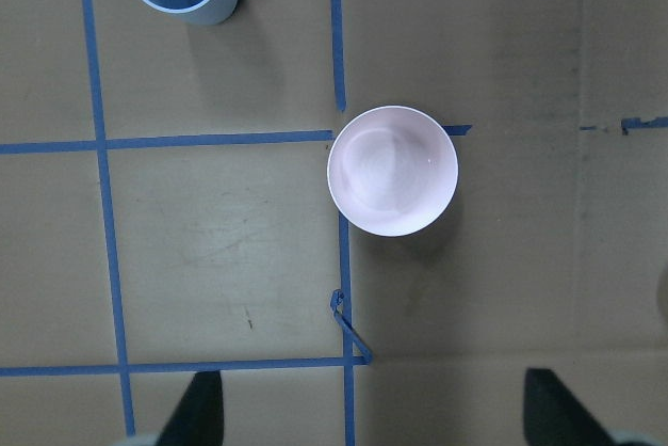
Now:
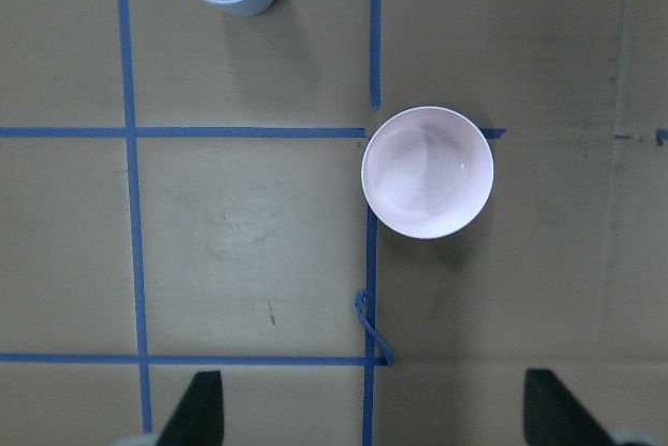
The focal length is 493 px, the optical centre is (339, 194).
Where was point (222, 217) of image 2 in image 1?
[195, 224]
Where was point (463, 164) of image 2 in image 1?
[430, 162]
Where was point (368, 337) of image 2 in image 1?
[345, 337]
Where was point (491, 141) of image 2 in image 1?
[456, 138]
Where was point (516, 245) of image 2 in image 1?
[487, 240]
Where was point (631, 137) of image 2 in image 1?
[596, 127]
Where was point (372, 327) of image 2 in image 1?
[349, 326]
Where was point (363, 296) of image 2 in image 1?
[338, 296]
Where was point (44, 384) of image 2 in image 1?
[28, 397]
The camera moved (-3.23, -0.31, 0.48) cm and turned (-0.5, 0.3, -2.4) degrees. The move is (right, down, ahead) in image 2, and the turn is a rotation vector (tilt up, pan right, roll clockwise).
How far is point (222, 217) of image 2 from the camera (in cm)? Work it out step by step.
In image 1: (195, 224)
Lens distortion: small
With the camera's turn undone = (195, 224) rotated by (0.5, -0.3, 2.4) degrees = (191, 214)
Parallax in x = 191 - 222 = -31 px
Pixels from centre = 191 - 339 = -148 px
Depth = (focal length * move right - pixels from centre * move ahead) / parallax = (493 * (-3.23) - (-148) * 0.48) / (-31) = (-1592.39 - (-71.04)) / (-31) = -1521.35 / (-31) = 49.1 cm
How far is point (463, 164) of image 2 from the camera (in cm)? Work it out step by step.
In image 1: (430, 162)
Lens distortion: small
With the camera's turn undone = (430, 162) rotated by (0.5, -0.3, 2.4) degrees = (429, 161)
Parallax in x = 429 - 463 = -34 px
Pixels from centre = 429 - 339 = 90 px
Depth = (focal length * move right - pixels from centre * move ahead) / parallax = (493 * (-3.23) - 90 * 0.48) / (-34) = (-1592.39 - 43.2) / (-34) = -1635.59 / (-34) = 48.1 cm
